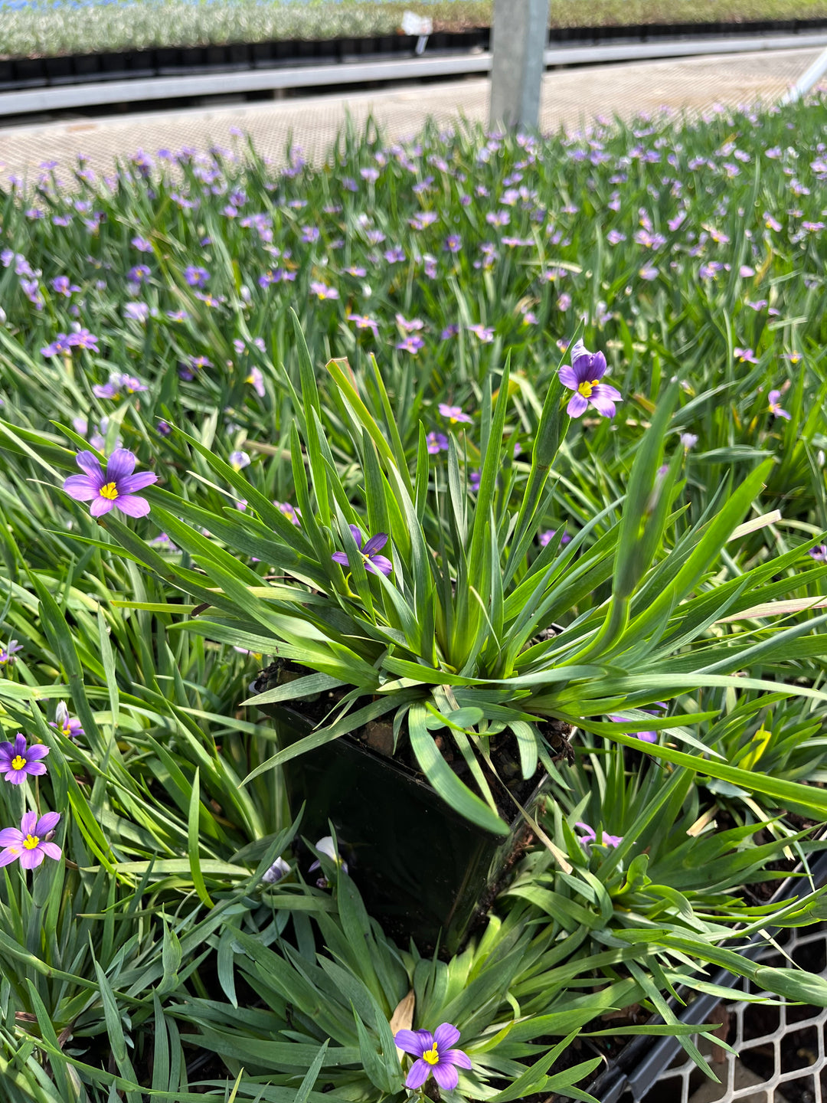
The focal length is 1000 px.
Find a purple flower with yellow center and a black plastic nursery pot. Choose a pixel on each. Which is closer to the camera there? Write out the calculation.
Purple flower with yellow center: at (110, 484), depth ≈ 29.7 cm
Black plastic nursery pot: at (397, 835), depth ≈ 33.4 cm
Comparison: 29.7 < 33.4
Closer: purple flower with yellow center
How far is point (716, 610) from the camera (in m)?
0.319
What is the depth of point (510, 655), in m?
0.315
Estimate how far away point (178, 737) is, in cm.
37.9
